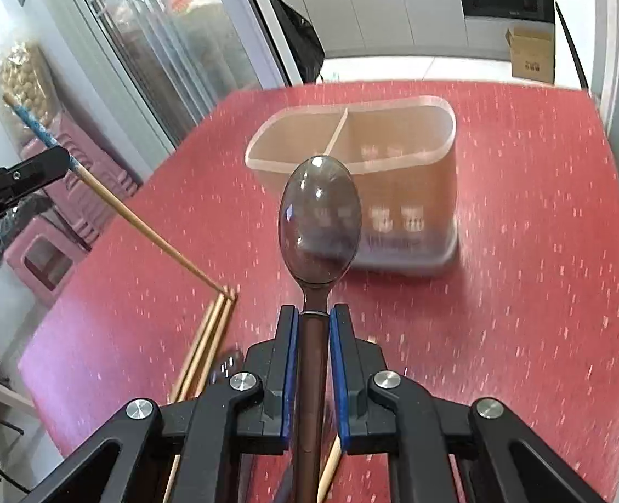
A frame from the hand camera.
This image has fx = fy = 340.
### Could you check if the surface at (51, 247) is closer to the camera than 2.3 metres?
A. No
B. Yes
B

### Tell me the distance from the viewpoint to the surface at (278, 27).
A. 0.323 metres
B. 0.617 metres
B

